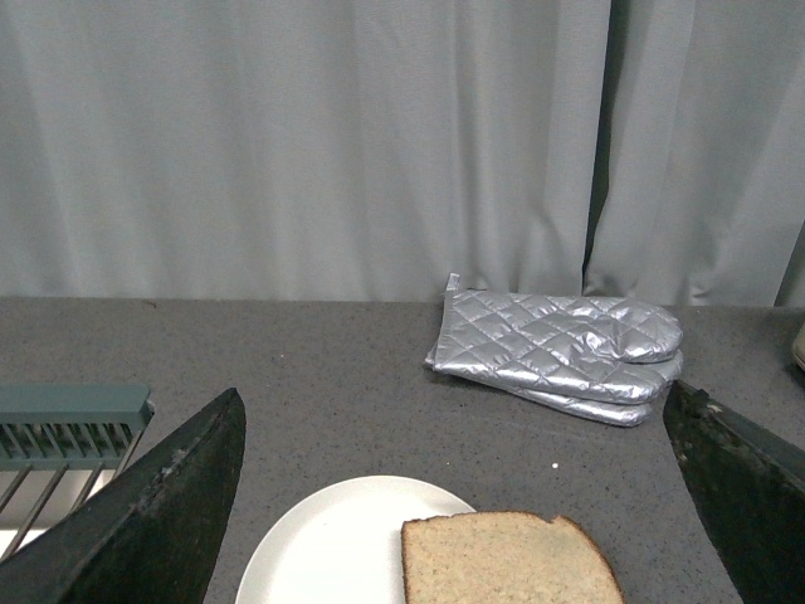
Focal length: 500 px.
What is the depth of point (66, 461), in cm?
45.2
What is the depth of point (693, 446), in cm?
9.0
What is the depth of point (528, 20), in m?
0.482
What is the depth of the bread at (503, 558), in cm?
33.2
